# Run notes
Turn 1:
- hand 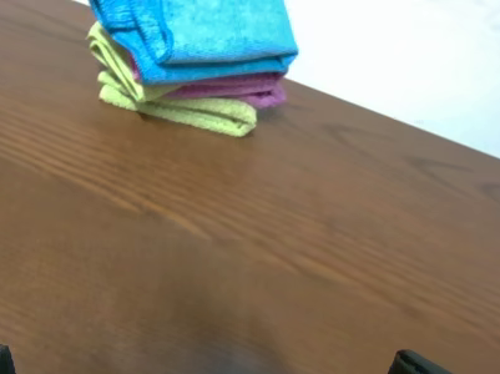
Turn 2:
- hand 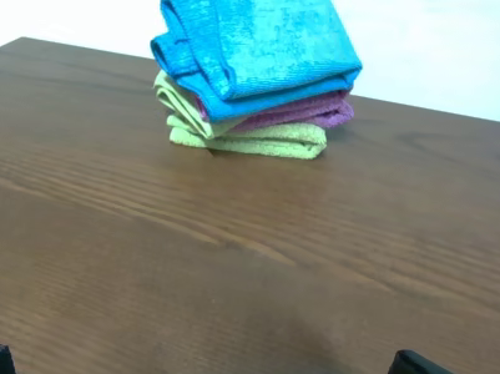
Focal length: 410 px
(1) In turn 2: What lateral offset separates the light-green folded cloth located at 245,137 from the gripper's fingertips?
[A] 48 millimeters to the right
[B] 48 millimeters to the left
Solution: A
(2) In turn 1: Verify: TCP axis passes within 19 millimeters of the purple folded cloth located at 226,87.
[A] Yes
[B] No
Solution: B
